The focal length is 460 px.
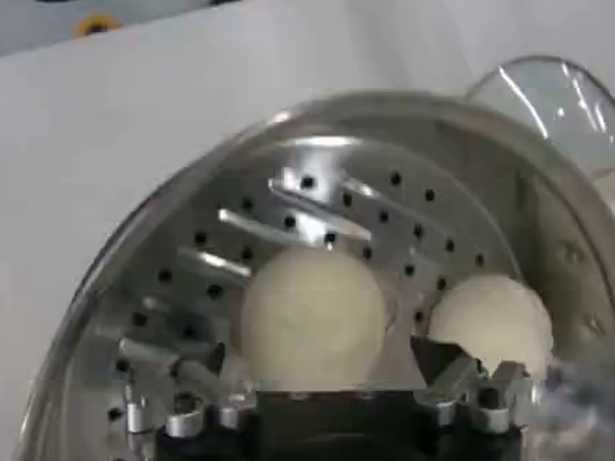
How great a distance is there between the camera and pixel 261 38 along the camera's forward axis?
0.395 meters

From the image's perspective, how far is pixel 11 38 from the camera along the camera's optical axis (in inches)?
28.43

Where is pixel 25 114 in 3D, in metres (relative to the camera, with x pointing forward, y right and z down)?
(0.327, -0.205, -0.084)

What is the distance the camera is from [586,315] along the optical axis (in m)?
0.260

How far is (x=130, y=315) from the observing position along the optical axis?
8.30 inches

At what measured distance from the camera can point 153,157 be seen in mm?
360

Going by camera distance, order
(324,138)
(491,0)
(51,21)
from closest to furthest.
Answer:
(324,138)
(491,0)
(51,21)

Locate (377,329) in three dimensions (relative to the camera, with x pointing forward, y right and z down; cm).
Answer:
(22.0, 3.4, 4.8)

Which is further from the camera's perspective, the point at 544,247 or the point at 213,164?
the point at 544,247

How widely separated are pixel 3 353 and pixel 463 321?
0.313 metres

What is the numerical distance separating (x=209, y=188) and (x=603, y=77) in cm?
54.0

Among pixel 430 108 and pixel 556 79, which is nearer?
pixel 430 108

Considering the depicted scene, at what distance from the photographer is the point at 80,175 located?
0.339 m

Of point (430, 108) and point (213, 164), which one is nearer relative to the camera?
point (213, 164)

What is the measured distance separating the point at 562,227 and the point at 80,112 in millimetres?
334

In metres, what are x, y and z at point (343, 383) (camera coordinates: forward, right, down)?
(0.209, 0.017, 0.070)

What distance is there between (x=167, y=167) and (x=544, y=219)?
270mm

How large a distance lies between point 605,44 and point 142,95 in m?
0.536

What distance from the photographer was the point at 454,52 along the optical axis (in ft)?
1.544

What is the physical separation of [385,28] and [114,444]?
40.9 centimetres

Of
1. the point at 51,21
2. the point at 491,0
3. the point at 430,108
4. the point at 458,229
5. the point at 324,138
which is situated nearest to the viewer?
the point at 430,108

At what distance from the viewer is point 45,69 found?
333 millimetres

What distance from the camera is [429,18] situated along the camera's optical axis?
1.510 ft
